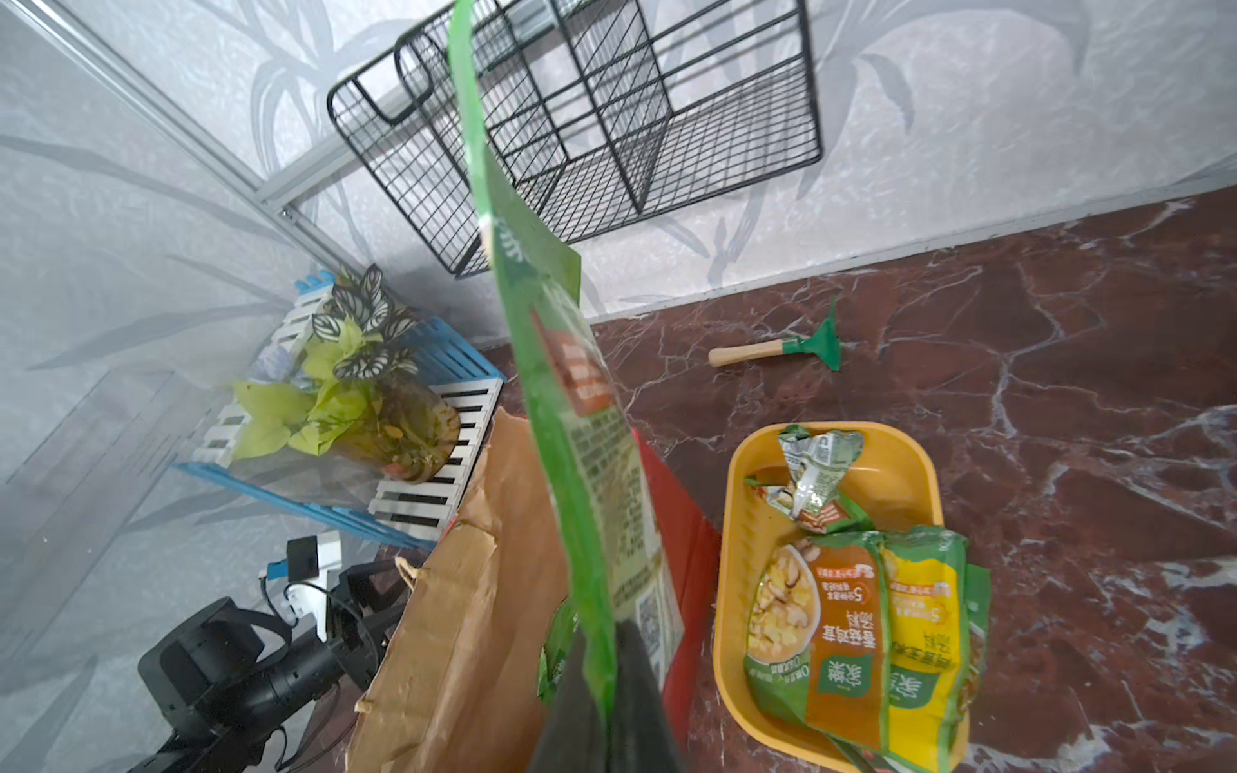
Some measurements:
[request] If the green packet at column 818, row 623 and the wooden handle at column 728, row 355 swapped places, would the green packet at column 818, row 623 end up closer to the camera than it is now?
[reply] no
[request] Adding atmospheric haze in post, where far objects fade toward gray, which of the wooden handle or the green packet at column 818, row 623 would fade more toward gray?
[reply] the wooden handle
